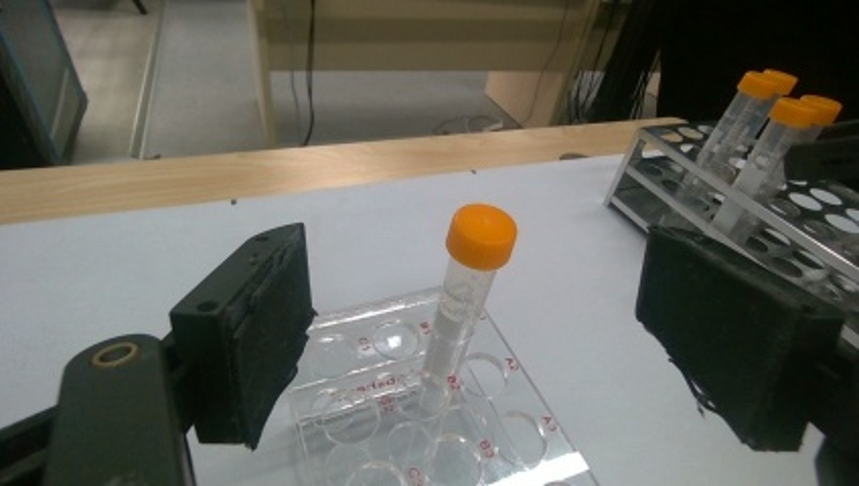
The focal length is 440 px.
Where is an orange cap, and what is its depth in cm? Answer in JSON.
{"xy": [481, 235], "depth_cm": 13.3}
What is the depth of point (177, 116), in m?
1.769
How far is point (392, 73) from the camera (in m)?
2.412
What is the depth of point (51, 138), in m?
1.208
